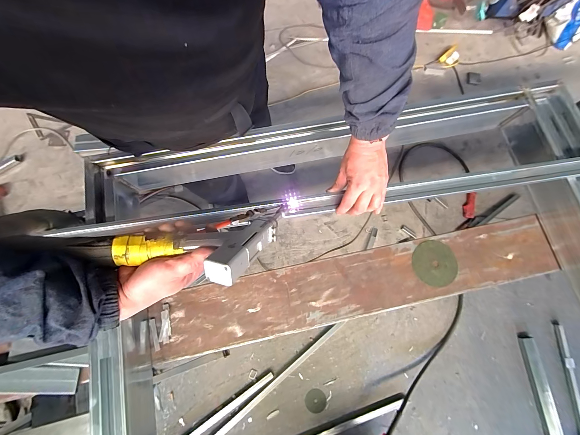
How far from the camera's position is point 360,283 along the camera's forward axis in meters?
0.593

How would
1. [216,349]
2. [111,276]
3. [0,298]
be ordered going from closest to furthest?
[0,298] < [111,276] < [216,349]

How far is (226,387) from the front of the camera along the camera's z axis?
3.653ft

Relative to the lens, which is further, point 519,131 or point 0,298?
point 519,131

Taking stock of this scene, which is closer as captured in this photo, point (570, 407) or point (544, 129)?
point (544, 129)

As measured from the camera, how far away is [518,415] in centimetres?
109.7

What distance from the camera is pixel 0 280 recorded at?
24.4 centimetres

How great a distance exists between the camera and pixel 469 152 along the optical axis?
142.0 centimetres

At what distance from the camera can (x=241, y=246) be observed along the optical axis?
33.8 cm

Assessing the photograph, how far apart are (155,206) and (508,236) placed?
140.3cm

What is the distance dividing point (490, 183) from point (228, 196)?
32.99 inches

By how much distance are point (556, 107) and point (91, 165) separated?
3.601 feet

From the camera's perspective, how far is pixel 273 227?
1.311 feet

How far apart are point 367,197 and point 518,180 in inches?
13.79

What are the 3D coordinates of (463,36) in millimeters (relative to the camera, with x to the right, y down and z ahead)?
(1105, -1157, 1596)

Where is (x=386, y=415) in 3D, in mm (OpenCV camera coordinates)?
(415, 852, 1074)

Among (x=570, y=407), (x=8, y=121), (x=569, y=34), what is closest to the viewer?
(x=570, y=407)

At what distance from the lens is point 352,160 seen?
1.493 feet

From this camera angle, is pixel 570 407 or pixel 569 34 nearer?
pixel 570 407

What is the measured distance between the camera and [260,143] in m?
0.584

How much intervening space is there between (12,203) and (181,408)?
1312 millimetres

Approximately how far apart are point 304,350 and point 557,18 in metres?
2.367

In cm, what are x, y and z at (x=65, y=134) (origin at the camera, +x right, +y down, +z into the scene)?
(-119.8, -44.4, 133.6)
